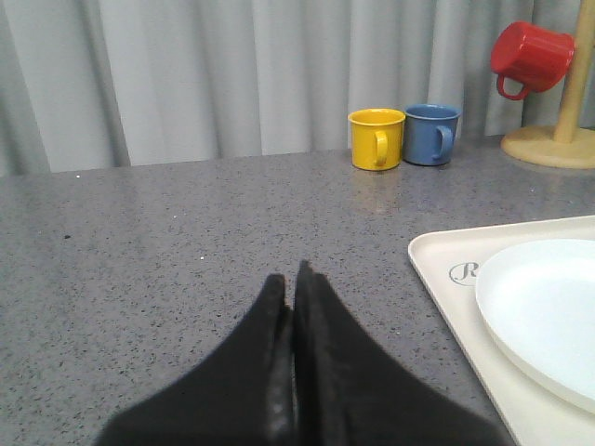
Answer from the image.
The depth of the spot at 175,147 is 692 mm.
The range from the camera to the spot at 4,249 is 490 mm.
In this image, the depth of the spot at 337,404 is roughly 65 mm.
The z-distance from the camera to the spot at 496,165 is 631 mm.
